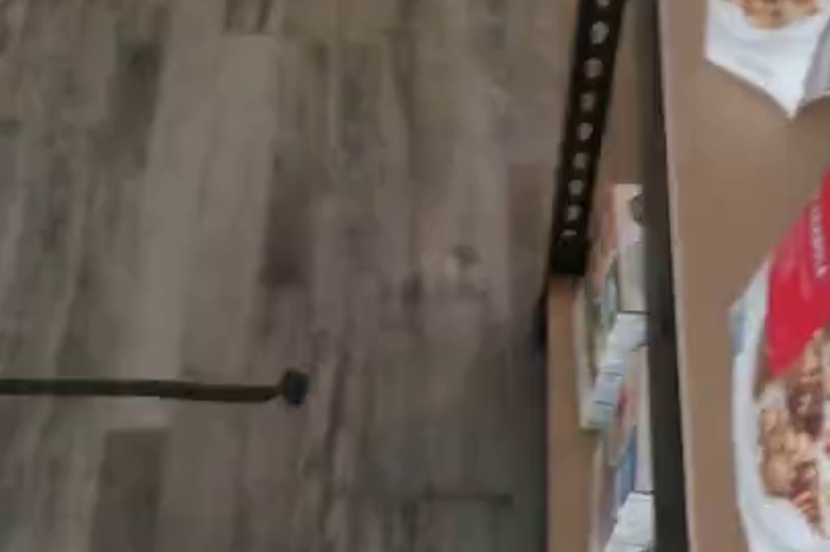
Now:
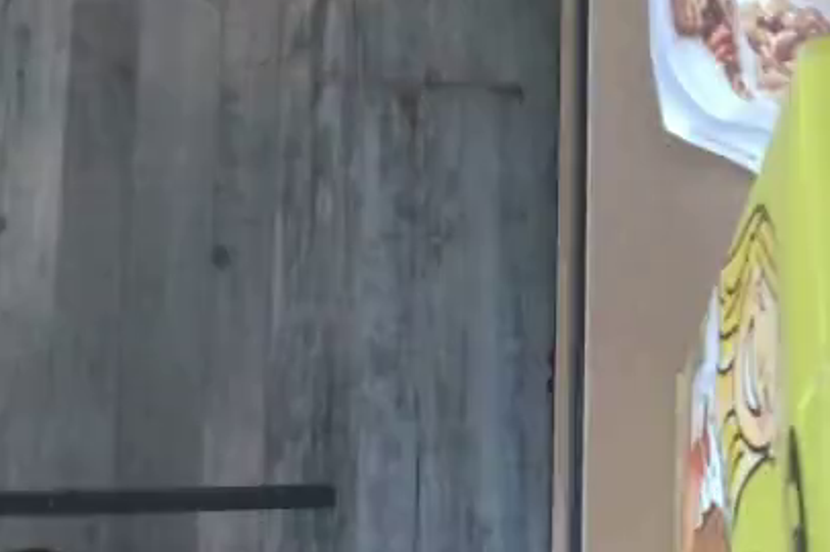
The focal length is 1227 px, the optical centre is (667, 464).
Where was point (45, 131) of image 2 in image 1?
[69, 550]
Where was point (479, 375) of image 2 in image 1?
out of view
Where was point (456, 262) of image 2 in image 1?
out of view
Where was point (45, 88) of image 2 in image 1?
[72, 512]
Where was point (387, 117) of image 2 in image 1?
[388, 527]
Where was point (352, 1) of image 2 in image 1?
[359, 429]
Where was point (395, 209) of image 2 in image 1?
out of view
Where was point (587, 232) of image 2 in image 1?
out of view
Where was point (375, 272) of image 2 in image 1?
out of view
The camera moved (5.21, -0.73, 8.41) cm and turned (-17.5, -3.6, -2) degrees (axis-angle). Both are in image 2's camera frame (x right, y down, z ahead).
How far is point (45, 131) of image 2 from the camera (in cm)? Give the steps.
Same point in image 1: (69, 550)
Lens distortion: small
With the camera's turn undone = (69, 550) rotated by (17.5, 3.6, 2) degrees = (151, 153)
Shift in x = 151 - 45 = 106 px
Pixels from centre = 151 - 667 = -516 px
Depth = (focal length · move right - pixels from centre · move ahead) / shift = (1227 · 5.21 - (-516) · 8.41) / 106 = (6392.67 - (-4339.56)) / 106 = 10732.23 / 106 = 101.2 cm
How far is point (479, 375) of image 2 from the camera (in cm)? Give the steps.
Same point in image 1: out of view, so can't triangulate
Depth by eye ≈ 100.8 cm
